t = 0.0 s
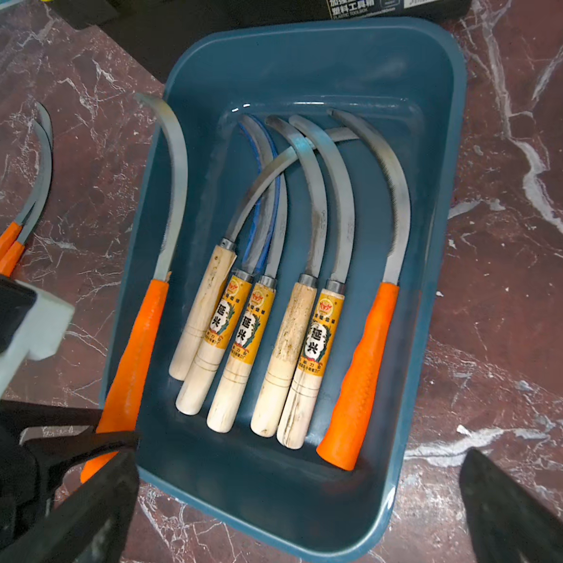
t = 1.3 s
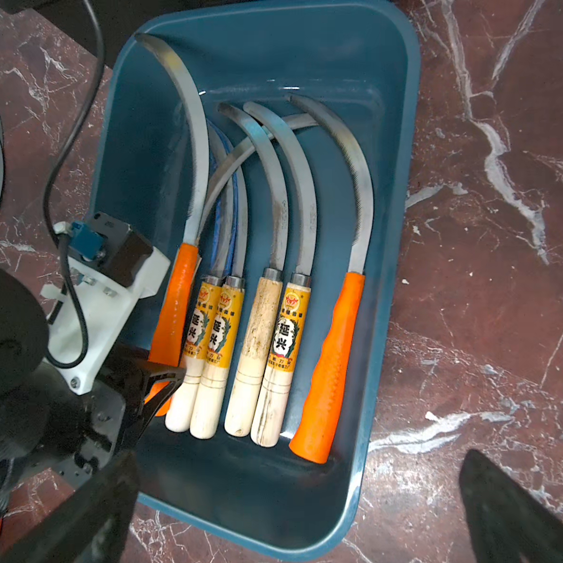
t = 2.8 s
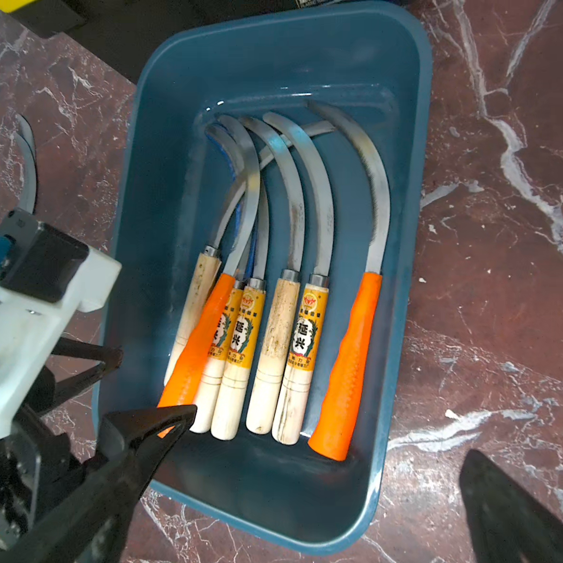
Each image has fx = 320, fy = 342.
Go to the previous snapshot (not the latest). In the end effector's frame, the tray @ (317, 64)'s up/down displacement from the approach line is 12 centimetres up.
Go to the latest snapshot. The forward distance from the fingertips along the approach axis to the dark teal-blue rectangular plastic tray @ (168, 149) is 28 centimetres.
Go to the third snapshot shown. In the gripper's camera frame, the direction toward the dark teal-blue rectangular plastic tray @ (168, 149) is up.
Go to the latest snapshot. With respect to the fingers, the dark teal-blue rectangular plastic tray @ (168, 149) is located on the left.
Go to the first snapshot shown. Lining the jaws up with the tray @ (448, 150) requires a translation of 10 centimetres right and 7 centimetres up.
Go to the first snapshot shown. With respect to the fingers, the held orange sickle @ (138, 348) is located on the left.
